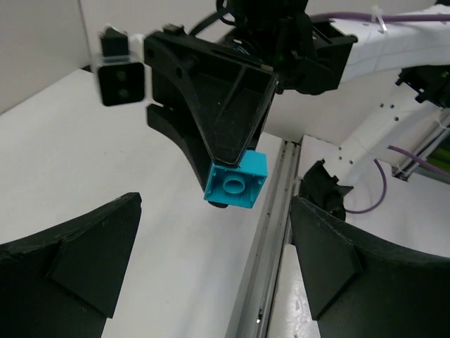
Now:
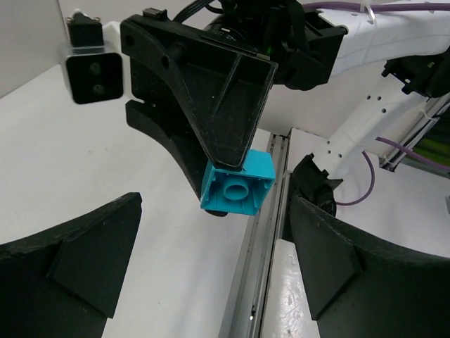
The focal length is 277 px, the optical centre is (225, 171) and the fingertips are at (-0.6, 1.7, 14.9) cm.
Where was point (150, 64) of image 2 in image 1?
[167, 74]
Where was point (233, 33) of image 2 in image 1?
[244, 44]
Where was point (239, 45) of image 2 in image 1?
[246, 57]
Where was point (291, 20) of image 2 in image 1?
[299, 30]
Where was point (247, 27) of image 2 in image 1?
[258, 37]
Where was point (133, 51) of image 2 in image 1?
[153, 62]
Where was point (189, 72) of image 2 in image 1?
[200, 81]
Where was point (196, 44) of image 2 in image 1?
[207, 57]
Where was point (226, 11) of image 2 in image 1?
[237, 24]
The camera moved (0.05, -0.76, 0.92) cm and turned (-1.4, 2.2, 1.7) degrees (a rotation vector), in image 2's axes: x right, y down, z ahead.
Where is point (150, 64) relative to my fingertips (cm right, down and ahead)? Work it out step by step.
Same point in image 1: (167, 74)
Lens distortion: small
With the camera's turn undone = (167, 74) rotated by (1.4, -2.2, -1.7) degrees = (152, 67)
Shift in y = 67 - 64 = 3 px, too small to triangulate
Depth by eye ≈ 17.3 cm
Right of the camera = (x - centre x) * depth / focal length = (150 - 225) * 17.3 / 277 = -4.7 cm
Down from the camera = (y - centre y) * depth / focal length = (64 - 171) * 17.3 / 277 = -6.7 cm
Offset = (right, down, depth) - fingertips = (-4.7, -6.7, 17.3) - (-0.6, 1.7, 14.9) = (-4.1, -8.4, 2.4) cm
Is that point where the fingertips would close? no
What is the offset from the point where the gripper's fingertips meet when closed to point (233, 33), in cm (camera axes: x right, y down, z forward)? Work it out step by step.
Same point in image 1: (244, 44)
Lens distortion: small
With the camera's turn undone = (244, 44) rotated by (1.4, -2.2, -1.7) degrees = (230, 36)
Shift in x = 230 - 233 = -3 px, too small to triangulate
Depth by eye ≈ 21.7 cm
Right of the camera = (x - centre x) * depth / focal length = (233 - 225) * 21.7 / 277 = 0.6 cm
Down from the camera = (y - centre y) * depth / focal length = (33 - 171) * 21.7 / 277 = -10.8 cm
Offset = (right, down, depth) - fingertips = (0.6, -10.8, 21.7) - (-0.6, 1.7, 14.9) = (1.2, -12.5, 6.8) cm
Is that point where the fingertips would close? no
